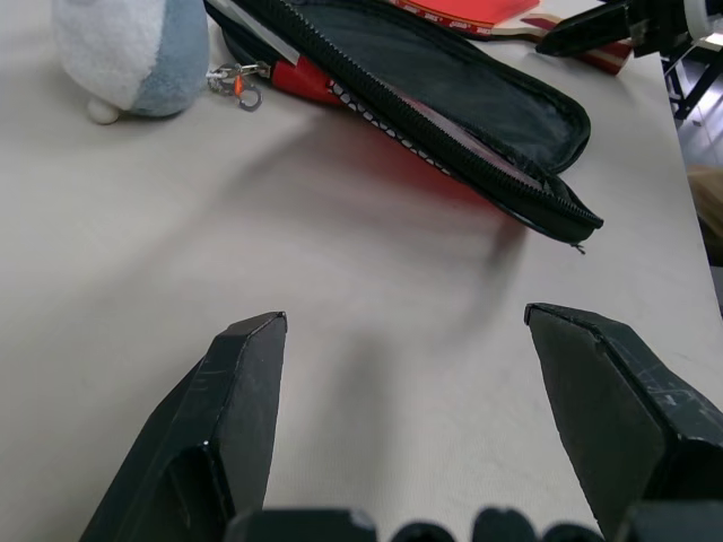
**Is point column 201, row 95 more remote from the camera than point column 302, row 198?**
yes

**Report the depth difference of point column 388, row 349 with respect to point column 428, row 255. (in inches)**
-1.3 inches.

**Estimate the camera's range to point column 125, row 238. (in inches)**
Around 6.2 inches.

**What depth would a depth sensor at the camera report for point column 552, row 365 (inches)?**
Looks like 3.7 inches.

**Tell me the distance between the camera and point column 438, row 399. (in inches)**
I'd say 5.5 inches.

